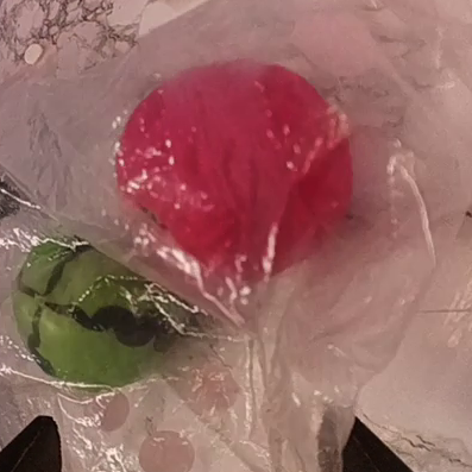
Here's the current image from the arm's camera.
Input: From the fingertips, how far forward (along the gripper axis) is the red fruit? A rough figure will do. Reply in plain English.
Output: I'd say 2 in.
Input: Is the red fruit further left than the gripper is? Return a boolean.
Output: false
